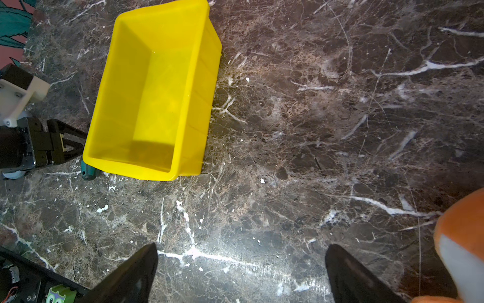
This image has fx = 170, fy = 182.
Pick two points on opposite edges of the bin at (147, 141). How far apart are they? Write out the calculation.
Real span ≈ 17.7 cm
Edge pixels: (102, 76), (213, 96)
Span in pixels = √((213 − 102)² + (96 − 76)²) = 113 px
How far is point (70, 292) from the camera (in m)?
0.324
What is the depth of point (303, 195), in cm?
22.9
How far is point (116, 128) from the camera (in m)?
0.289
